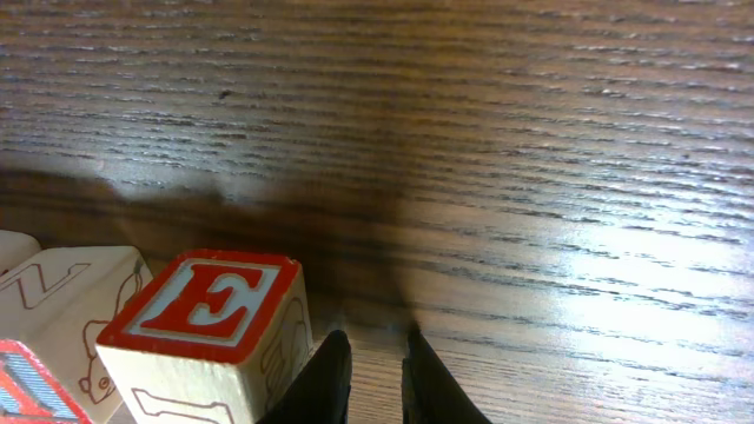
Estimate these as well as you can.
the red-lettered block seen at (x=205, y=343) left or right of hand: left
Gripper-view vertical move to the red-lettered block seen at (x=205, y=343): up
